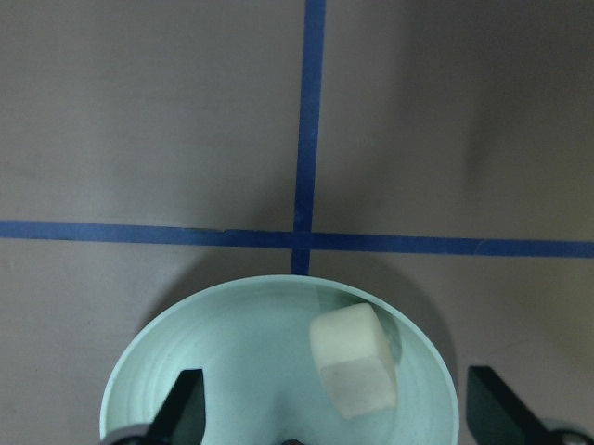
The depth of the surface at 527,197 is 233 mm.
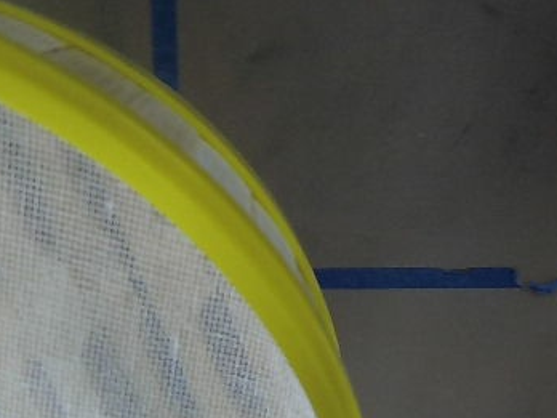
The depth of the surface at 188,79 is 303 mm.
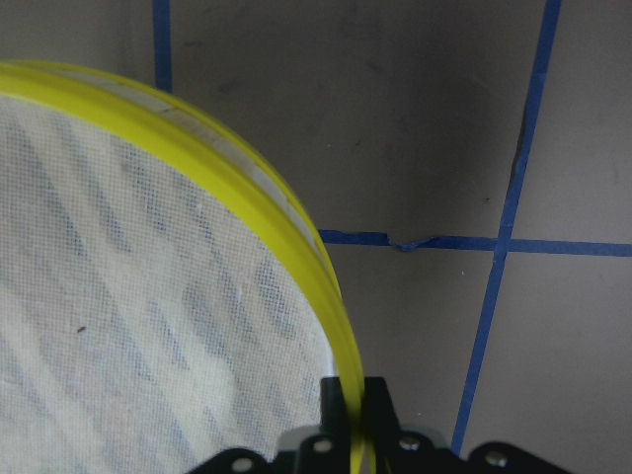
The depth of the surface at 39,83 is 108 mm.
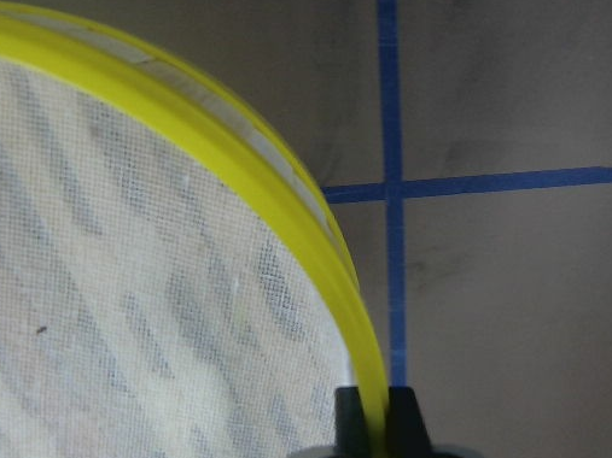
The depth of the surface at 217,238 is 159 mm.
